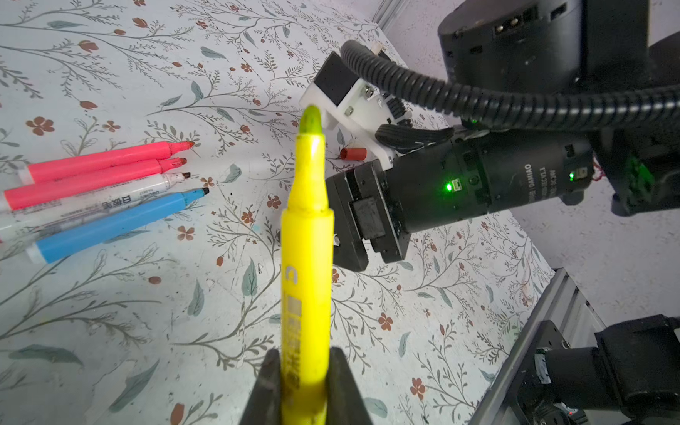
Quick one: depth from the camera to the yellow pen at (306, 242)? Approx. 65 millimetres
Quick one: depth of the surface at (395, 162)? Approx. 202 millimetres
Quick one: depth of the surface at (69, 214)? Approx. 155 millimetres
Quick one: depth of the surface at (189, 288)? Approx. 189 millimetres
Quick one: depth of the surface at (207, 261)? Approx. 205 millimetres
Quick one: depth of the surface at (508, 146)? Approx. 166 millimetres
